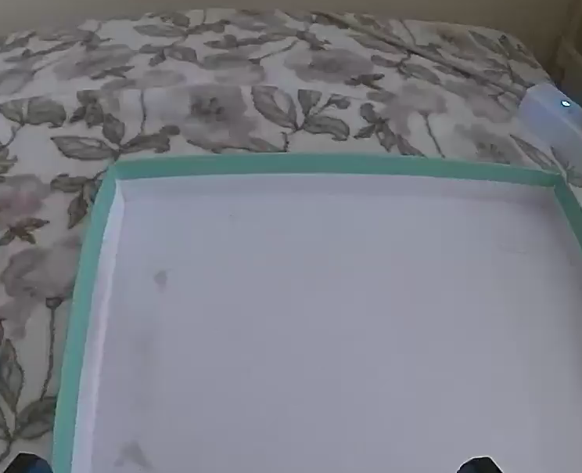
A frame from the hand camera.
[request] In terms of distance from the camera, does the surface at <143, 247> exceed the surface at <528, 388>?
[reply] Yes
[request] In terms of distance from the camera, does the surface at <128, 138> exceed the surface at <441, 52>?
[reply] No
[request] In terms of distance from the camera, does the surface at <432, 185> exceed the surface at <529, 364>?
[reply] Yes
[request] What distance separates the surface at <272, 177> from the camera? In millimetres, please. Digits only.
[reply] 290
